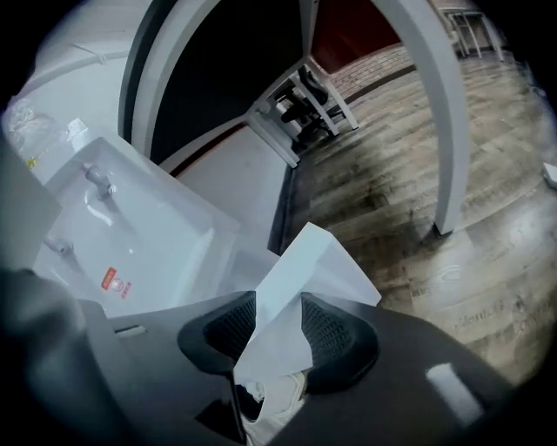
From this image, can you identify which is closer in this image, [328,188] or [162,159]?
[162,159]

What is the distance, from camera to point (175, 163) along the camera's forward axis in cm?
43.3

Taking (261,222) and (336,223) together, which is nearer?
(336,223)

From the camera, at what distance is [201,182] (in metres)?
0.536

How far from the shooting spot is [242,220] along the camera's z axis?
0.628 m

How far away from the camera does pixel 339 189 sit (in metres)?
0.636

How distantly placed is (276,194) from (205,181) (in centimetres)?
46.5

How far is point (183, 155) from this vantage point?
1.519 ft

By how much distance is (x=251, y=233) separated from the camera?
0.639m

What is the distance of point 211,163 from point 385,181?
2.706 ft

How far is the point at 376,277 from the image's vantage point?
0.326 metres

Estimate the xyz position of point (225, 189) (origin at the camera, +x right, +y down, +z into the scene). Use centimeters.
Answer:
(-26.3, -16.8, 61.9)

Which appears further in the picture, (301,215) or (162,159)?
(301,215)

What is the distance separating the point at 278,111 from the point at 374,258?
1793 mm

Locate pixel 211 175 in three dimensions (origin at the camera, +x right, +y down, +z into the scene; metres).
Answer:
(-0.328, -0.234, 0.586)

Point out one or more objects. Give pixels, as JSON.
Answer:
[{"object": "door", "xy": [323, 261]}]

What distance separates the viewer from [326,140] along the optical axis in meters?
1.059

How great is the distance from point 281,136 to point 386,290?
1.613 metres
